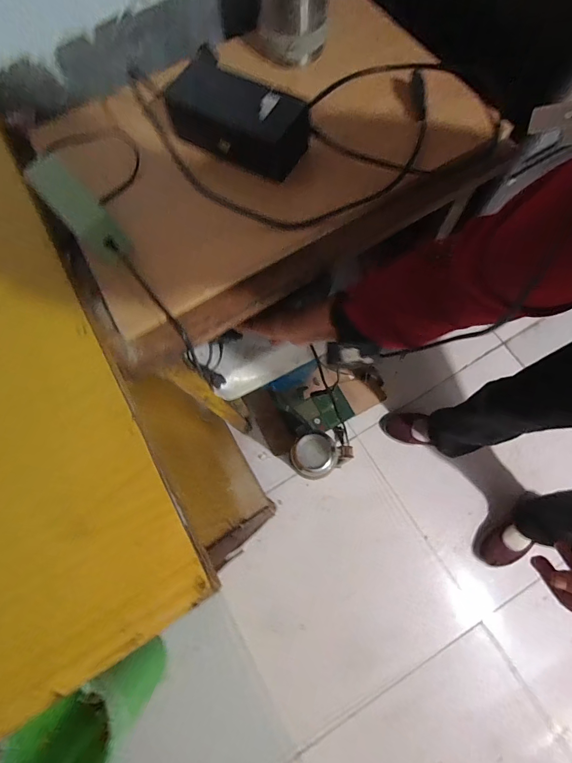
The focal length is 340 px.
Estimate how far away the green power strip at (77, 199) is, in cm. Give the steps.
Opposite edges: (39, 157), (126, 254)
True span: about 14.7 cm
Span in the image = sqrt((126 - 39)^2 + (254 - 157)^2) = 130 px
Distance from the camera = focal length * true span / span in the image = 340 * 14.7 / 130 = 38.4 cm
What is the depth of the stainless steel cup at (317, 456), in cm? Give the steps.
Opposite edges: (289, 456), (338, 456)
True span: about 11.7 cm
Span in the image = 338 - 289 = 49 px
Distance from the camera = focal length * true span / span in the image = 340 * 11.7 / 49 = 81.2 cm
